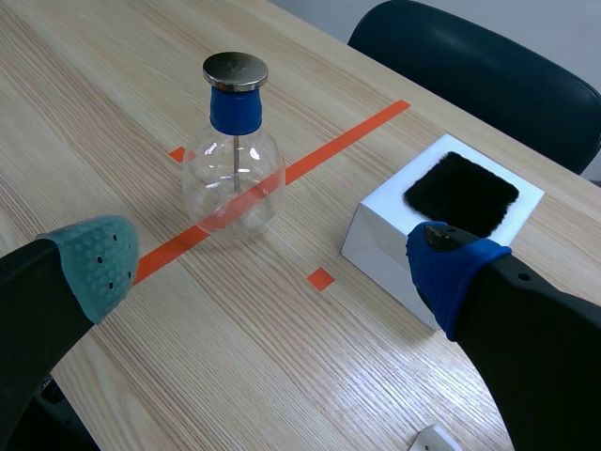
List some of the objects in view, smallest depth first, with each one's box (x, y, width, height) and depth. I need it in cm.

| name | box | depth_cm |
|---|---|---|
| clear glass bottle | [182, 53, 103, 187] | 29.5 |
| white box | [341, 134, 203, 196] | 30.5 |
| white plastic part | [362, 134, 182, 111] | 31.0 |
| dark chair | [348, 0, 253, 174] | 57.9 |

